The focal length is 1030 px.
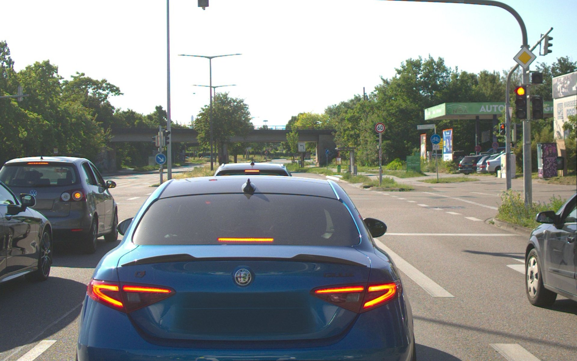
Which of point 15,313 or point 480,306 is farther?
point 480,306

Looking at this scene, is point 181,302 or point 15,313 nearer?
point 181,302

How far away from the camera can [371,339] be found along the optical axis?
16.6 feet

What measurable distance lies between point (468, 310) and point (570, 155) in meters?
47.9

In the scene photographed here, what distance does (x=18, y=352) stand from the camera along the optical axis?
821cm

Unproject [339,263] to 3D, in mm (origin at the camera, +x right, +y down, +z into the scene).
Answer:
(267, 438, 5241)

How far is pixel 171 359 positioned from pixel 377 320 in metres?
1.04

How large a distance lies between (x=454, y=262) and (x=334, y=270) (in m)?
11.1

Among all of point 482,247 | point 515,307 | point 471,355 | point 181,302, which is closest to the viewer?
point 181,302

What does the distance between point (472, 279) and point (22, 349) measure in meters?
7.06

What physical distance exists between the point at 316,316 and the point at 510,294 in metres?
7.55

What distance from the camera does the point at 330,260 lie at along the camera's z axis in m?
5.30

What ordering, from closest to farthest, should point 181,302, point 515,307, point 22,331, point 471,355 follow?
point 181,302 < point 471,355 < point 22,331 < point 515,307

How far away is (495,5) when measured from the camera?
82.5ft

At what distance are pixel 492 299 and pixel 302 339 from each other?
699 centimetres

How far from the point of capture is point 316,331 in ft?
16.5

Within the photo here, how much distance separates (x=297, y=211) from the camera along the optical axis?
5498 mm

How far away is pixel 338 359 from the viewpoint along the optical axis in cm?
500

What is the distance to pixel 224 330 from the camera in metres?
5.07

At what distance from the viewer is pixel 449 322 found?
990 centimetres

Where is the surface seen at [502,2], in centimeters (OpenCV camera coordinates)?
(526, -422, 2511)

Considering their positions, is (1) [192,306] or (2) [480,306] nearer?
(1) [192,306]

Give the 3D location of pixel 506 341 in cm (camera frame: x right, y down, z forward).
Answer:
(191, 142, 893)
